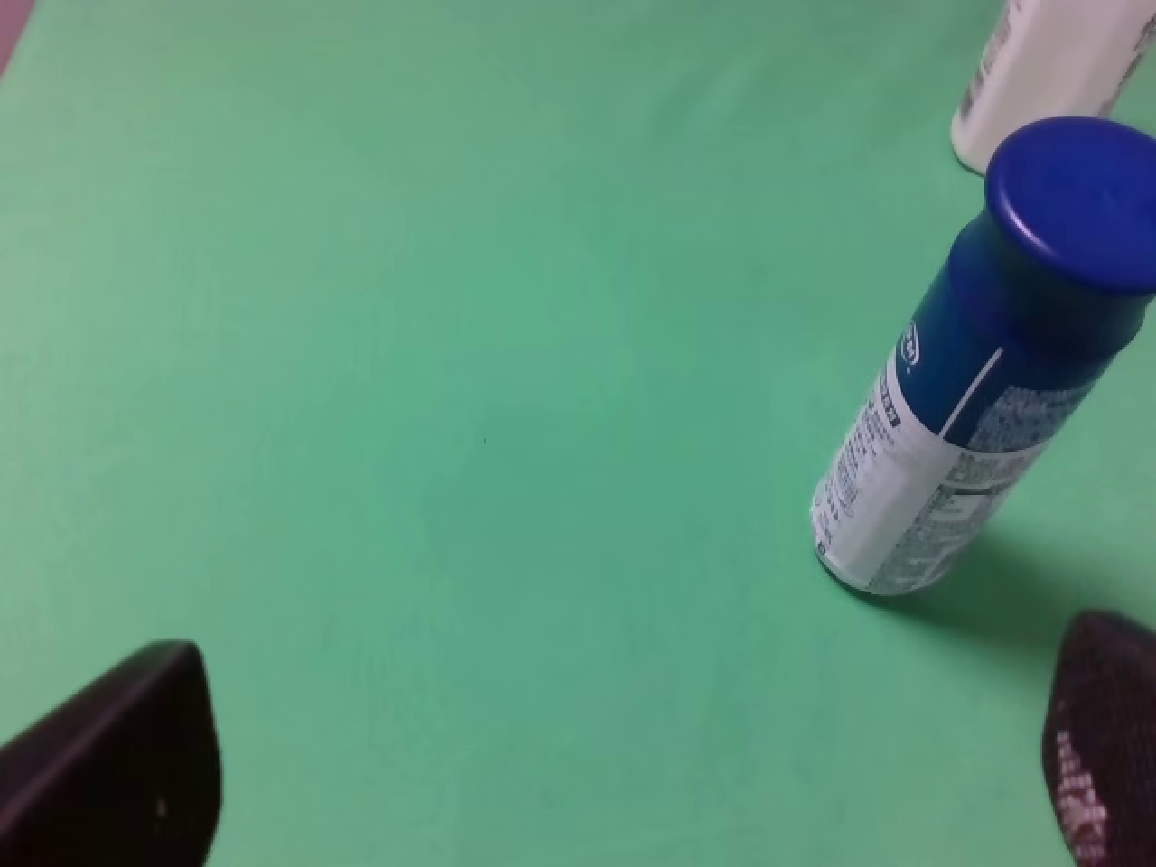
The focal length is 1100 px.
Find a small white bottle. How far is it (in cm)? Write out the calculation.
Pixel: (1050, 73)
Edges: (984, 50), (1111, 107)
Size in the image = √((1111 − 984)² + (107 − 50)²) = 139 px
True size ≈ 5.4 cm
Distance = focal length × true size / size in the image = 1100 × 5.4 / 139 = 42.7 cm
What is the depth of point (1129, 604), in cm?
38.0
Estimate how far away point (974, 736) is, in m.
0.352
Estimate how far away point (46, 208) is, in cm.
43.3
